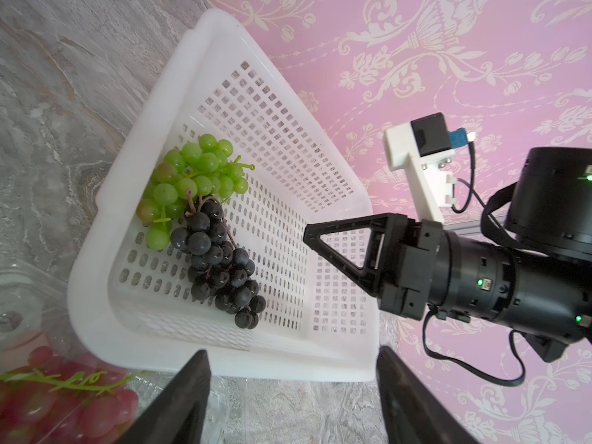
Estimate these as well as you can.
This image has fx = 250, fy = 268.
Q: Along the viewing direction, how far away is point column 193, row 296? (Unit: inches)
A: 9.5 inches
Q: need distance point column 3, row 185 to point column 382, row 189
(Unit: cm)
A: 69.5 centimeters
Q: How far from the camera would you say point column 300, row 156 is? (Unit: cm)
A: 33.8 centimeters
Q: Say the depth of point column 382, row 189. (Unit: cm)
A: 70.0 centimeters
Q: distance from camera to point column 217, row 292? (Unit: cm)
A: 25.4 centimeters
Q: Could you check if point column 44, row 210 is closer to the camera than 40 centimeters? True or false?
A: True
